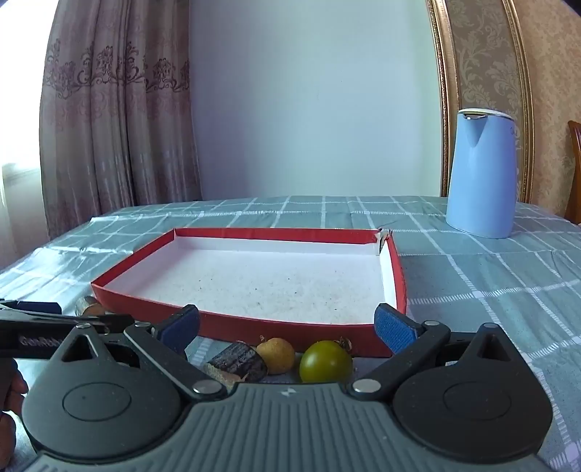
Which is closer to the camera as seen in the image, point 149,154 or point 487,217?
point 487,217

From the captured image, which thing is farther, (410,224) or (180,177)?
(180,177)

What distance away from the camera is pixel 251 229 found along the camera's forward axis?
0.39m

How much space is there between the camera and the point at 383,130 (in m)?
1.01

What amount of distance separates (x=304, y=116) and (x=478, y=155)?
89.0 cm

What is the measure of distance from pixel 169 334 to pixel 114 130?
1.14 meters

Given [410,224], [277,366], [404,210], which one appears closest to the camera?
[277,366]

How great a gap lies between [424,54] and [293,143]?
2.367 feet

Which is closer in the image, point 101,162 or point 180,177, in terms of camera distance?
point 101,162

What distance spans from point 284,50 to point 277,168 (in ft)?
1.91

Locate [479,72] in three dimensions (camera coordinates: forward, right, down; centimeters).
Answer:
(67.1, 71.2, -63.2)

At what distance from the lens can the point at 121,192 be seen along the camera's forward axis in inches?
38.07

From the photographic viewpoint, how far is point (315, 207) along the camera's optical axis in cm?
60.7

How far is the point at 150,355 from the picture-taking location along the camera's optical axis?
6.6 centimetres

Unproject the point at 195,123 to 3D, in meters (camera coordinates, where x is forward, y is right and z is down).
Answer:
(1.328, -0.511, -0.649)

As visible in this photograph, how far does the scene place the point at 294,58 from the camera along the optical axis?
102.7 cm

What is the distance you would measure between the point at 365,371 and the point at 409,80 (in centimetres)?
112.1

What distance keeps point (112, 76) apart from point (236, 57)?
0.62m

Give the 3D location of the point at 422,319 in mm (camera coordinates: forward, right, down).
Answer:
(223, 124, 71)

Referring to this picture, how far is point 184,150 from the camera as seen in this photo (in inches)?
53.23

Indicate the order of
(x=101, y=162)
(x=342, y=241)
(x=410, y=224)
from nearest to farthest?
(x=342, y=241) < (x=410, y=224) < (x=101, y=162)

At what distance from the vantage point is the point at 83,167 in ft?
2.68

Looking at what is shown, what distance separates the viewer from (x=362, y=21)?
0.85 metres
